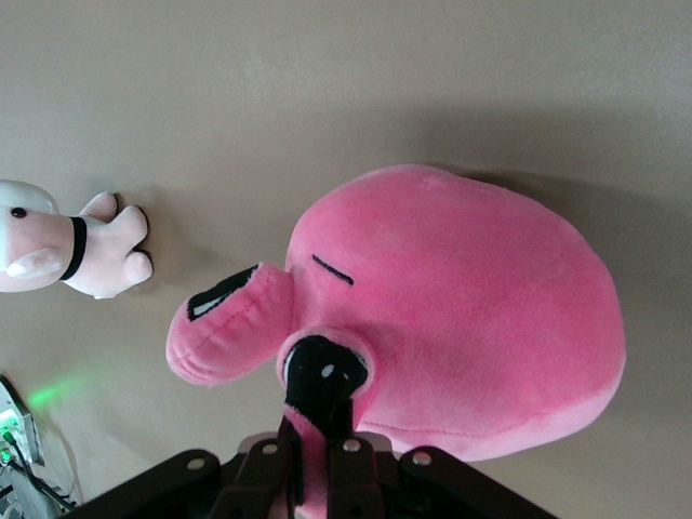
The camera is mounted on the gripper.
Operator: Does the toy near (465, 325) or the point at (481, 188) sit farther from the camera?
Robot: the point at (481, 188)
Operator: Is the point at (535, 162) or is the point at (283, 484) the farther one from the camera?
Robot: the point at (535, 162)
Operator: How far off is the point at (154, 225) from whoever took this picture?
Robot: approx. 49.0 centimetres
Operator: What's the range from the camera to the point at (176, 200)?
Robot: approx. 45.5 centimetres
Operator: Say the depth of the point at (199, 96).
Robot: approx. 39.3 centimetres
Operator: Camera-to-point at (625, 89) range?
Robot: approx. 22.7 centimetres
